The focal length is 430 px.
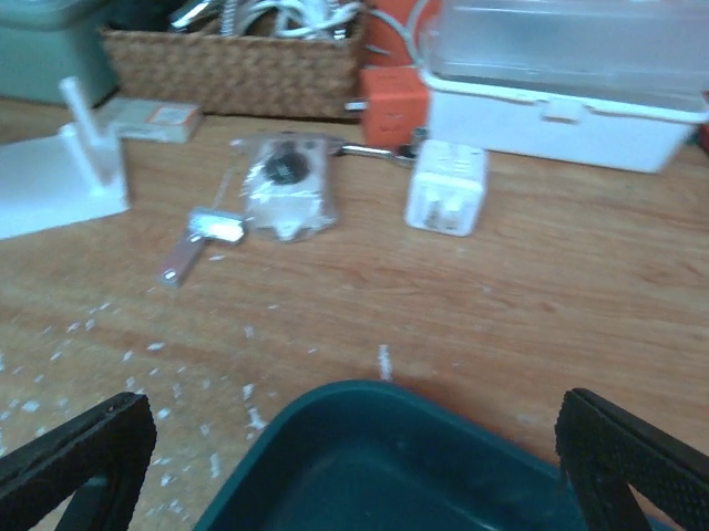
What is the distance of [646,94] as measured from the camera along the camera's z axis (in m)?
0.380

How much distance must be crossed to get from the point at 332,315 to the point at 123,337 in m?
0.145

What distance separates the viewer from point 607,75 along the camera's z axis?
37.6 cm

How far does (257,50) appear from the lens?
415 mm

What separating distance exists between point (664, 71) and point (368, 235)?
0.958ft

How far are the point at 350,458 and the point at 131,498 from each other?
0.577 ft

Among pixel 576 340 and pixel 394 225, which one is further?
pixel 394 225

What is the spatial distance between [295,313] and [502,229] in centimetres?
19.8

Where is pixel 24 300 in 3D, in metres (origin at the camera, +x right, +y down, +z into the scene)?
(-0.238, 0.027, 0.310)

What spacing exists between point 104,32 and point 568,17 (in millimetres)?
430

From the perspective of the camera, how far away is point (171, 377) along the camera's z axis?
0.276 metres

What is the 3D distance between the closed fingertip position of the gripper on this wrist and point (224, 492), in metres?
0.112

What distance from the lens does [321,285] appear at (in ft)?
1.082

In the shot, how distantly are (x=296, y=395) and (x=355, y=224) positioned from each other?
0.162 m

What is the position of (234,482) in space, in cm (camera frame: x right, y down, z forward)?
(-4.8, 9.1, 17.6)

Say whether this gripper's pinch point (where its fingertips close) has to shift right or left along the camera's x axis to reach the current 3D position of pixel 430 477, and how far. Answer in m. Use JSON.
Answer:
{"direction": "right", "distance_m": 0.042}

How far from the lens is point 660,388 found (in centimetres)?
28.3

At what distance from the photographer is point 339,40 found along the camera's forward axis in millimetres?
402

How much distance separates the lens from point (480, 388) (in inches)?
10.99

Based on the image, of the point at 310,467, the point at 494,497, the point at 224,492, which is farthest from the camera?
the point at 310,467

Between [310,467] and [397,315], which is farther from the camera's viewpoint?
[397,315]

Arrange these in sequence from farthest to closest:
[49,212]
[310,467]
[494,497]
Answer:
[49,212], [310,467], [494,497]

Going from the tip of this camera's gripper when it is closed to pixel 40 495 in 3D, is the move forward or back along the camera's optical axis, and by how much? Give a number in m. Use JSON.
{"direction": "back", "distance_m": 0.032}

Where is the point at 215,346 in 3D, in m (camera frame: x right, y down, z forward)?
(-0.092, 0.057, 0.292)

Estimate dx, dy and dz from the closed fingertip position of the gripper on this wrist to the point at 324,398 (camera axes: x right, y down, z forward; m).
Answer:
(-0.013, 0.031, 0.106)

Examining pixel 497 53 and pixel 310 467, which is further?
pixel 497 53

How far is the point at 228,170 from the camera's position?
418 mm
